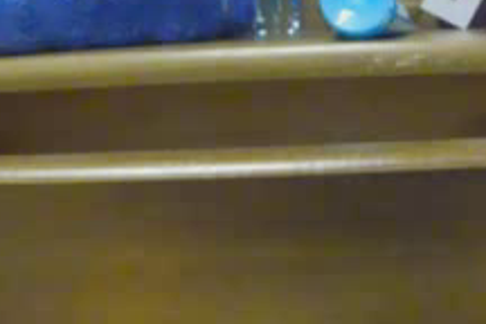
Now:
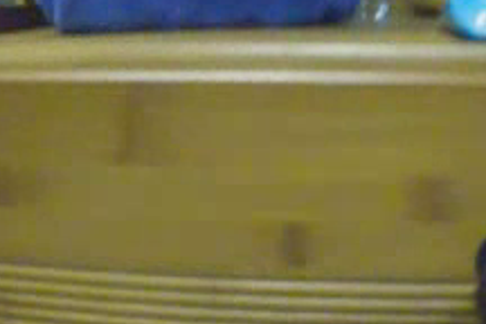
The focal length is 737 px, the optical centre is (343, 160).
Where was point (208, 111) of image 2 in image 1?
moved
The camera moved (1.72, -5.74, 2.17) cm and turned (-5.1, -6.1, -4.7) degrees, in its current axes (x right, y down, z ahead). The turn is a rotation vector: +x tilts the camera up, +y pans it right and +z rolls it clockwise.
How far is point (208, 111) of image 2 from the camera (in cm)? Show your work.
In image 1: it moved, so can't triangulate
Depth ≈ 23.6 cm
